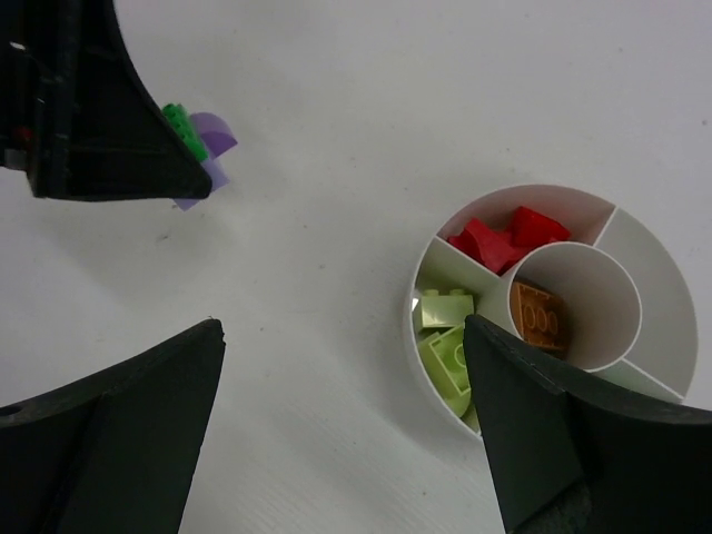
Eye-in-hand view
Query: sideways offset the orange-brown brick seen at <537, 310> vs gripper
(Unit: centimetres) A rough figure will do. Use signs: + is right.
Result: +10
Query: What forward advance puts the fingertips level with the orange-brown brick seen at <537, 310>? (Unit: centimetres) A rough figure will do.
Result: 6
